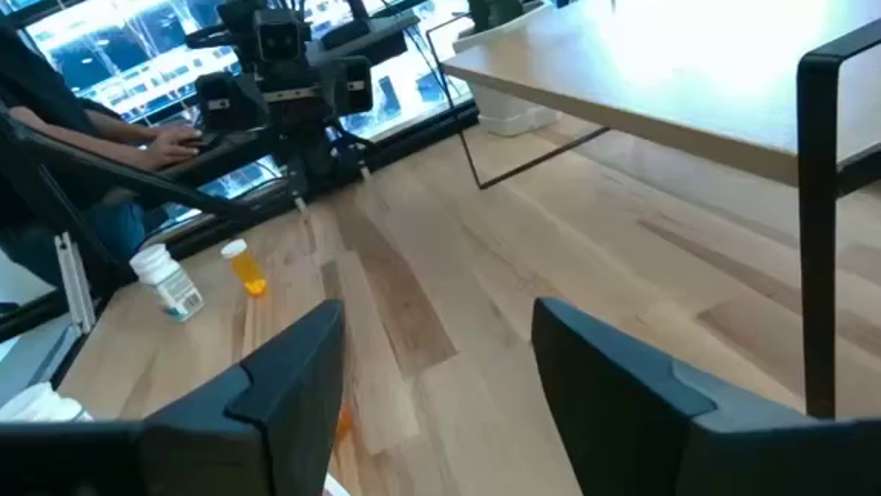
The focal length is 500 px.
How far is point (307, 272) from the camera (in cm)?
54.9
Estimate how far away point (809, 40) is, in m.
0.22
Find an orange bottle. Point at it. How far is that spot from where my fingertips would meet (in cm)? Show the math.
Where the fingertips would meet: pixel (449, 318), depth ≈ 10.9 cm
Orange bottle: pixel (234, 252), depth ≈ 53.0 cm
Ahead = object depth − fingertip depth = 53.0 − 10.9 = 42.1 cm
Right of the fingertips ≈ -19.0 cm
Down from the fingertips ≈ 0.2 cm
Distance = √(ahead² + right² + down²) = √(42.1² + (-19.0)² + 0.2²) = 46.2 cm
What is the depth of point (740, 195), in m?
0.38
